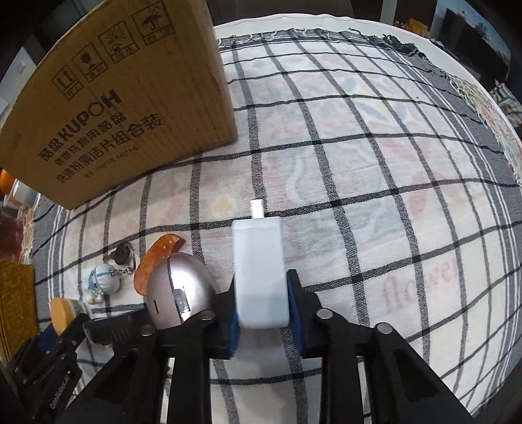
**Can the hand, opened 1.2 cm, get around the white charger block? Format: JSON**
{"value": false}

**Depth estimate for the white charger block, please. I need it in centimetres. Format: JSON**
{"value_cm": 9}

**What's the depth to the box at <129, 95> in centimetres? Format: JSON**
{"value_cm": 8}

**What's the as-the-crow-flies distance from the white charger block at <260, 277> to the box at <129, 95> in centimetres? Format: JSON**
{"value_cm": 13}

